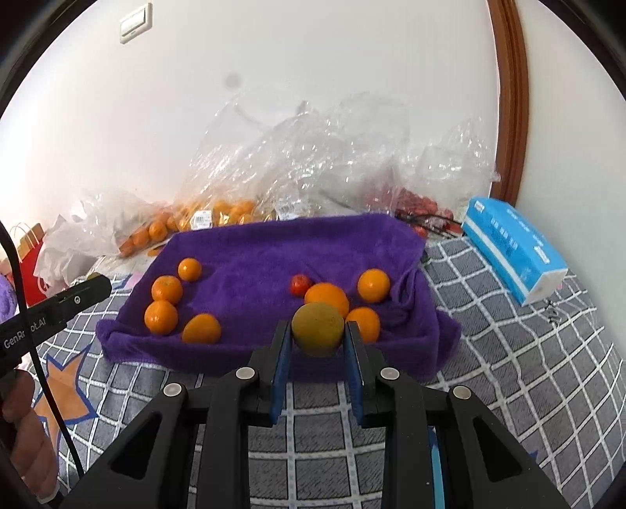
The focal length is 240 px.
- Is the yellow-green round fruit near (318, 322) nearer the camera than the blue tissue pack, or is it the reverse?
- the yellow-green round fruit
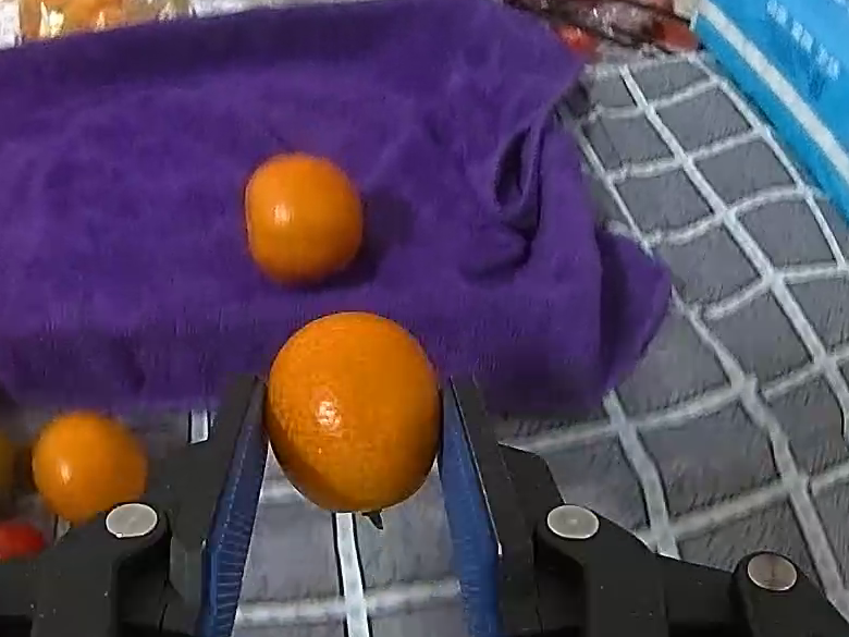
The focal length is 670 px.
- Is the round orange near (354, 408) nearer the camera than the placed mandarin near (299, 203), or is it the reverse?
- the round orange
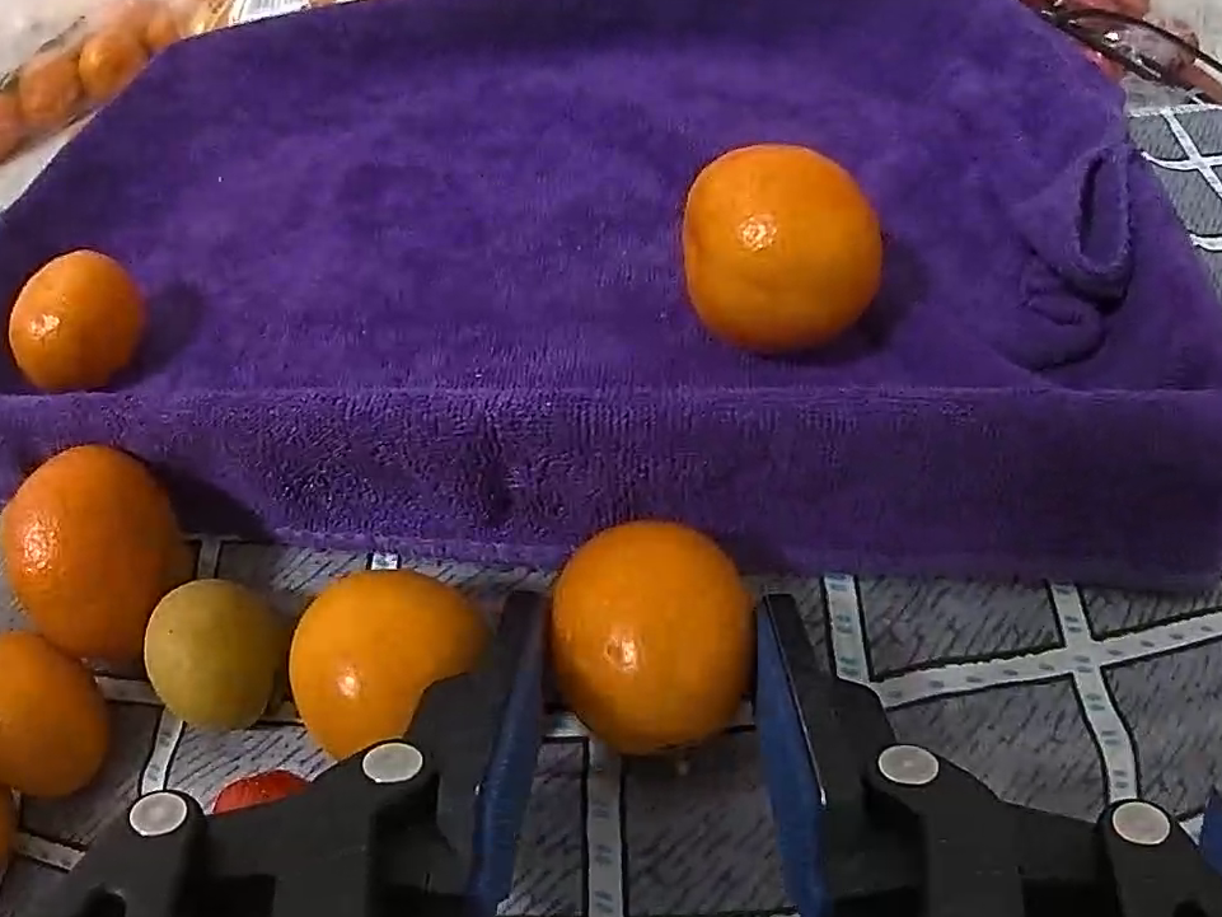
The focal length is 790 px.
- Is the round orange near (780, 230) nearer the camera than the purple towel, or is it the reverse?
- the round orange
